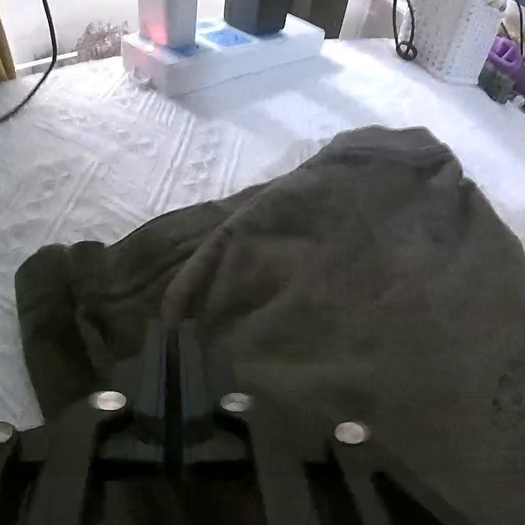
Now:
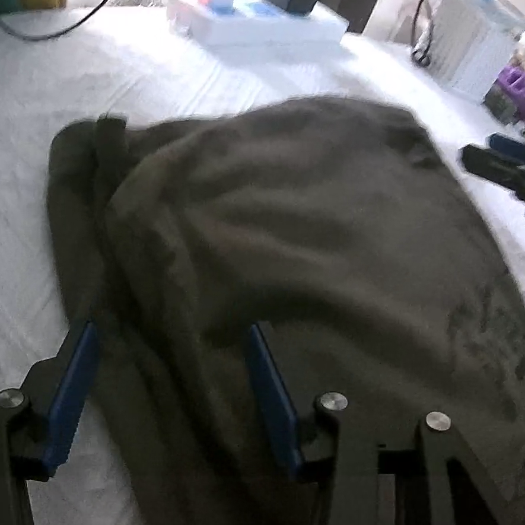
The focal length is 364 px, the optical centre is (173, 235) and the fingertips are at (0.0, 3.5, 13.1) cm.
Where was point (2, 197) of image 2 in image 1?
out of view
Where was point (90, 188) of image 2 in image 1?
[76, 335]
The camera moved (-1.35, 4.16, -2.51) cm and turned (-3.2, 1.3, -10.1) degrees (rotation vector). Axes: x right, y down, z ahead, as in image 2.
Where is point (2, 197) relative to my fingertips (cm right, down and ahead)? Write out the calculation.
Same point in image 1: out of view, so can't triangulate
Estimated depth ~ 15.4 cm
Right of the camera ~ -7.8 cm
Down from the camera ~ -1.8 cm
Offset = (right, down, depth) - fingertips = (-7.8, -1.8, 15.4) - (0.0, 3.5, 13.1) = (-7.8, -5.3, 2.3) cm
Between the fingers? no
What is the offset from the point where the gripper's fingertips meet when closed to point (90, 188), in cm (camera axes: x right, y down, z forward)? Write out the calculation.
Same point in image 1: (76, 335)
Lens distortion: small
Without the rotation = (76, 335) rotated by (3.2, -1.3, 10.1) degrees = (54, 295)
Shift in y = 295 - 188 = 107 px
Pixels from centre = 295 - 235 = 60 px
Depth = (focal length * move down - pixels from centre * move ahead) / shift = (364 * 4.16 - 60 * (-2.51)) / 107 = (1514.24 - (-150.6)) / 107 = 1664.84 / 107 = 15.6 cm
Right of the camera = (x - centre x) * depth / focal length = (90 - 173) * 15.6 / 364 = -3.6 cm
Down from the camera = (y - centre y) * depth / focal length = (188 - 235) * 15.6 / 364 = -2.0 cm
Offset = (right, down, depth) - fingertips = (-3.6, -2.0, 15.6) - (0.0, 3.5, 13.1) = (-3.6, -5.5, 2.5) cm
Between the fingers? no
